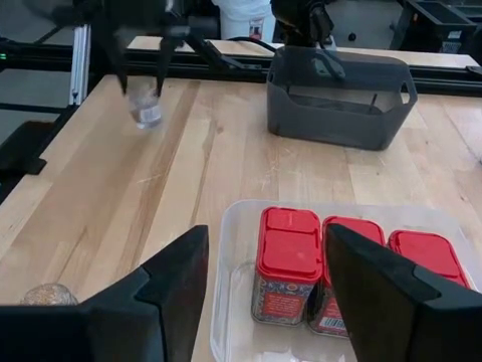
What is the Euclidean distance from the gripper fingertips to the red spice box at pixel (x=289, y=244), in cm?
Roughly 14.1 cm.

